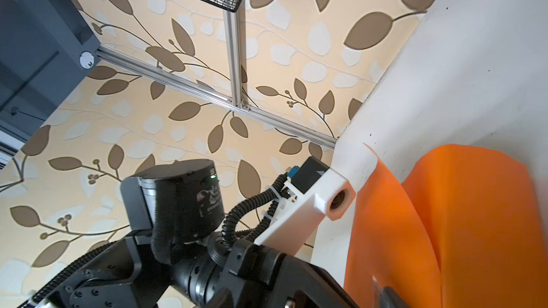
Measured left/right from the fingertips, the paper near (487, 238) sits 0.10m to the right.
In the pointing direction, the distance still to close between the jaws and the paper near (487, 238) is 0.03m.
